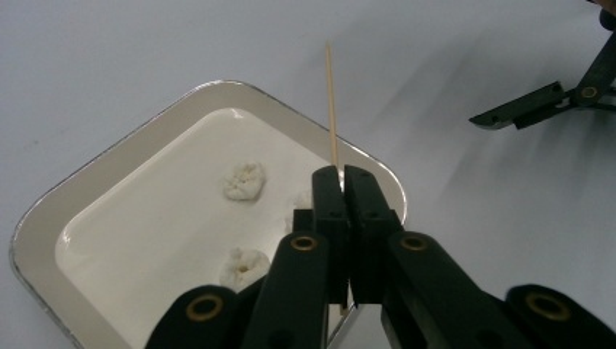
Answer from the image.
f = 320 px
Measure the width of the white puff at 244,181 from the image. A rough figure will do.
Best guess: 2 centimetres.
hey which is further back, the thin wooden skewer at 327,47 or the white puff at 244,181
The thin wooden skewer is the more distant one.
